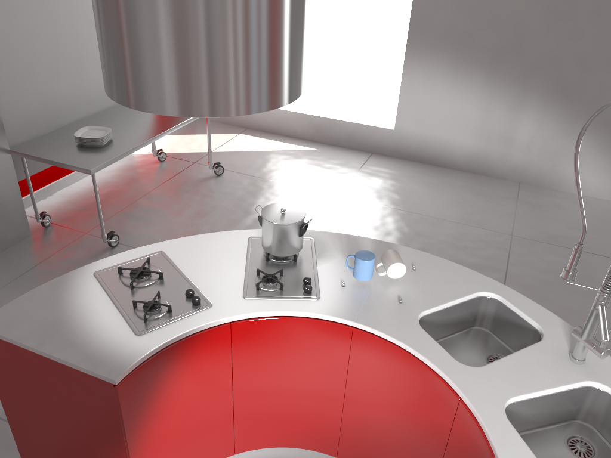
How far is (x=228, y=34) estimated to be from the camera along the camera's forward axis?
1.40 metres

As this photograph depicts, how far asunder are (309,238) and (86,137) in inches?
82.7

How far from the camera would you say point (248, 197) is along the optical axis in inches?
183

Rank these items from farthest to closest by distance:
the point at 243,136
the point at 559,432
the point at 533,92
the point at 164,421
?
the point at 243,136
the point at 533,92
the point at 164,421
the point at 559,432

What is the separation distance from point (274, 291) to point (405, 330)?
521mm

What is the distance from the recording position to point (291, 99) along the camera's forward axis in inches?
64.9

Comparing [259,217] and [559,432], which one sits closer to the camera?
[559,432]

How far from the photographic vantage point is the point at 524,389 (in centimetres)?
171

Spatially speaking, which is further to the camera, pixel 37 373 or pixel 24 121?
pixel 24 121

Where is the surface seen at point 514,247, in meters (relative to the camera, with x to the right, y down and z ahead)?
(1.64, 0.14, 4.14)

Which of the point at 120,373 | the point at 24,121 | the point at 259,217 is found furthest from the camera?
the point at 24,121

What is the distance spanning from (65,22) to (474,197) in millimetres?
3662

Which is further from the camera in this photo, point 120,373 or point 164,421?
point 164,421

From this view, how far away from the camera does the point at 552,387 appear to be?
5.63ft

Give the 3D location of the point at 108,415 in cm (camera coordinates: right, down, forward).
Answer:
(-66, 63, 177)

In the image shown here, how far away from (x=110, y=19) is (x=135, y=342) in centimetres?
102

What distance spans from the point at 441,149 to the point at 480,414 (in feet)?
13.3

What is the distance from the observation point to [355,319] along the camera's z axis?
1.96 meters

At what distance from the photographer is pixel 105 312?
1926 mm

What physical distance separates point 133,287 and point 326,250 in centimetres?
82

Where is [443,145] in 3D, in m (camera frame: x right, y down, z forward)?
(1.38, -0.84, 5.31)

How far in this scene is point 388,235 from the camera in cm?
419

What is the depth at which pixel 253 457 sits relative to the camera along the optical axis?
2437mm
